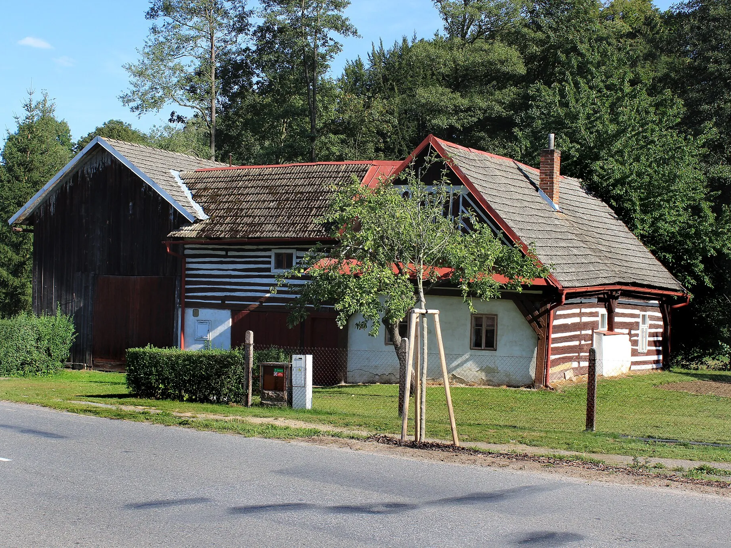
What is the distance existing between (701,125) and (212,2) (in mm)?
30845

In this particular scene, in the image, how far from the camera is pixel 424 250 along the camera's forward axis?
16.6 meters

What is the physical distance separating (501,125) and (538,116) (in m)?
9.22

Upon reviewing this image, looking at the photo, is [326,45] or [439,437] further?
[326,45]

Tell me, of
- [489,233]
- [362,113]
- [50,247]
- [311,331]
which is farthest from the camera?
[362,113]

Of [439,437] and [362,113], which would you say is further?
[362,113]

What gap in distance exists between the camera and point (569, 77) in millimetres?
36047

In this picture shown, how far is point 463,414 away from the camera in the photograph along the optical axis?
16336 mm

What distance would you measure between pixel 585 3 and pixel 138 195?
112 ft

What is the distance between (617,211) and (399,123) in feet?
64.8

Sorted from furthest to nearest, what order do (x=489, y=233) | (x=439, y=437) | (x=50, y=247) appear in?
(x=50, y=247), (x=489, y=233), (x=439, y=437)

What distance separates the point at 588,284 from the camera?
866 inches

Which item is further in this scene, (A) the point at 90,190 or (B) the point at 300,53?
(B) the point at 300,53

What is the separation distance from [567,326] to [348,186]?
8125 mm

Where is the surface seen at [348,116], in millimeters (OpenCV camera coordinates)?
(-1021, -9619, 47333)

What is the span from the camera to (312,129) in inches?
1900

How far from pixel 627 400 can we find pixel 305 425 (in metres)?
9.19

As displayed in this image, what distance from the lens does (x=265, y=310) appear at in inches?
1001

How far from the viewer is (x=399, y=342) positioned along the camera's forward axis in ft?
57.9

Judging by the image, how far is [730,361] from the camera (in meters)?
32.1

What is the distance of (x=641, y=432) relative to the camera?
14.2 m

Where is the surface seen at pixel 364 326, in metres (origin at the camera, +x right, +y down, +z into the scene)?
(-0.04, 1.27, 18.91)

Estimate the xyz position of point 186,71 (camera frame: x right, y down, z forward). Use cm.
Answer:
(-1160, -1309, 4993)
